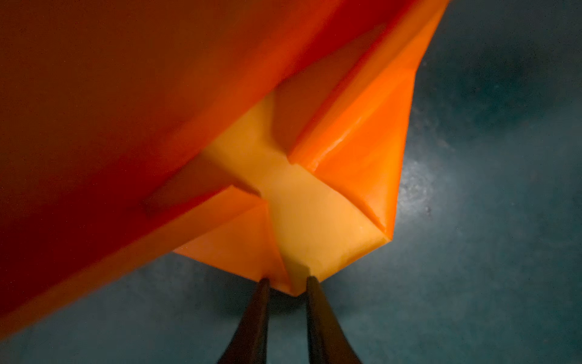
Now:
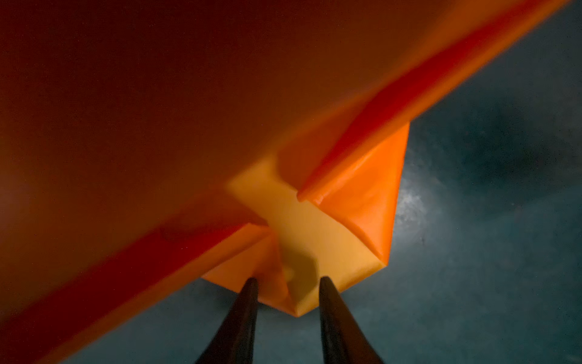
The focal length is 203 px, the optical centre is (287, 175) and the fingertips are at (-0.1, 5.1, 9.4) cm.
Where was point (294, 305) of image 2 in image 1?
[291, 283]
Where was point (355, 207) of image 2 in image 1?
[353, 174]
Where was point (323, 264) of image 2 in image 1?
[321, 239]
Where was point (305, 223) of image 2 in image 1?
[300, 193]
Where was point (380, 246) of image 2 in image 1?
[383, 217]
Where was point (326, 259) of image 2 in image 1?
[323, 233]
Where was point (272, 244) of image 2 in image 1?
[264, 217]
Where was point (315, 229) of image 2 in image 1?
[310, 199]
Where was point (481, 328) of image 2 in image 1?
[492, 304]
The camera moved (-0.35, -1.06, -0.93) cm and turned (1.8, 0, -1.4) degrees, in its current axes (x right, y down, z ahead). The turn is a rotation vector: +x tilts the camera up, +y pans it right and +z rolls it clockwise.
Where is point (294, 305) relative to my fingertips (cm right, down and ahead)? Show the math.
Same point in image 1: (291, 283)
Lens distortion: small, but non-square pixels can throw off triangulation
Estimated depth ≈ 9.5 cm
Right of the camera ≈ 0.3 cm
Down from the camera ≈ 5.7 cm
From the fingertips = (right, down, depth) - fingertips = (0.3, 5.7, 9.5) - (-0.1, 5.1, 9.4) = (0.4, 0.6, 0.1) cm
Between the fingers? yes
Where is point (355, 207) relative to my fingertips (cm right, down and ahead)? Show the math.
Same point in image 1: (353, 174)
Lens distortion: small
With the camera's turn undone = (353, 174) rotated by (-1.8, 0, 1.4) degrees = (353, 182)
Disparity in y = 182 - 207 = -25 px
Pixels from centre = 182 - 175 = 7 px
Depth = (focal length * move down - pixels from centre * move ahead) / disparity = (203 * (-1.06) - 7 * (-0.93)) / (-25) = (-215.18 - (-6.51)) / (-25) = -208.67 / (-25) = 8.3 cm
Right of the camera = (x - centre x) * depth / focal length = (355 - 287) * 8.3 / 203 = 2.8 cm
Down from the camera = (y - centre y) * depth / focal length = (207 - 175) * 8.3 / 203 = 1.3 cm
From the fingertips = (right, down, depth) - fingertips = (2.8, 1.3, 8.3) - (-0.1, 5.1, 9.4) = (2.9, -3.8, -1.1) cm
Between the fingers? no
